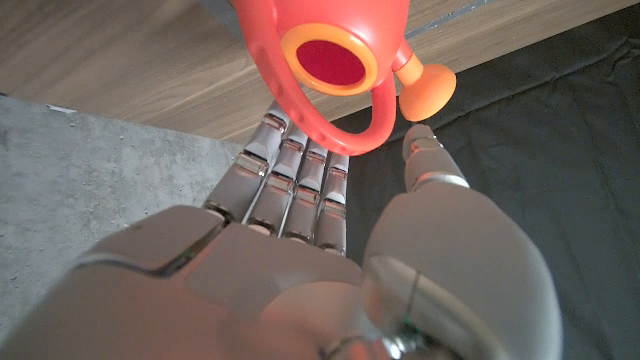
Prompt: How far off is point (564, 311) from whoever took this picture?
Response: Around 51.0 cm.

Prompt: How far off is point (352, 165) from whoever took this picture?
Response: Around 60.6 cm.

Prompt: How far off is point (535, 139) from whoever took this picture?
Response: Around 49.3 cm.

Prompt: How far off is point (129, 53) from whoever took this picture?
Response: Around 19.9 cm.

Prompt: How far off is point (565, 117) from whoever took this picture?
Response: Around 47.5 cm.

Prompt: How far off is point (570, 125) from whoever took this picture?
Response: Around 47.5 cm.

